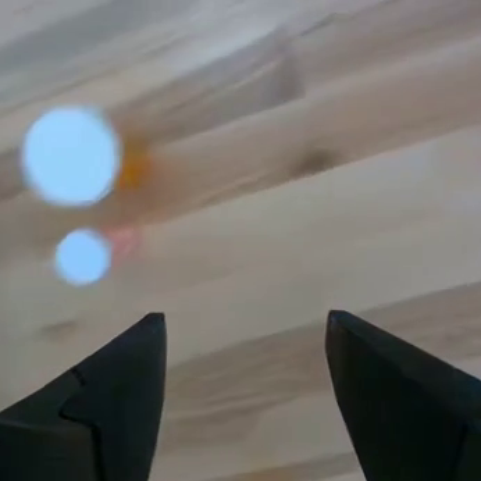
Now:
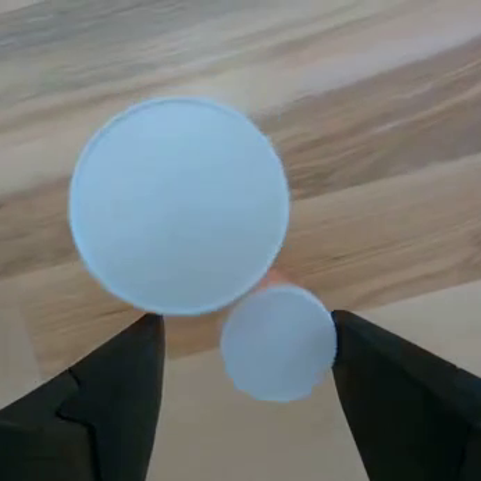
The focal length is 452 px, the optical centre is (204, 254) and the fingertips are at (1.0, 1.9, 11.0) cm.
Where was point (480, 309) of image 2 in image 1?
[279, 203]
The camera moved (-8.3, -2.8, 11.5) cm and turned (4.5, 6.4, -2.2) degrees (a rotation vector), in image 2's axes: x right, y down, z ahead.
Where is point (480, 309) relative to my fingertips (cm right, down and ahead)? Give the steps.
In image 1: (279, 203)
Lens distortion: small
With the camera's turn undone = (279, 203) rotated by (-4.5, -6.4, 2.2) degrees = (229, 241)
Parallax in x = 229 - 480 = -251 px
Pixels from centre = 229 - 204 = 25 px
Depth = (focal length × move right - pixels from centre × move ahead) / parallax = (452 × (-8.3) - 25 × 11.5) / (-251) = (-3751.6 - 287.5) / (-251) = -4039.1 / (-251) = 16.1 cm
Right of the camera = (x - centre x) × depth / focal length = (480 - 204) × 16.1 / 452 = 9.8 cm
Down from the camera = (y - centre y) × depth / focal length = (309 - 254) × 16.1 / 452 = 2.0 cm
Offset = (right, down, depth) - fingertips = (9.8, 2.0, 16.1) - (1.0, 1.9, 11.0) = (8.8, 0.1, 5.1) cm
Between the fingers? no
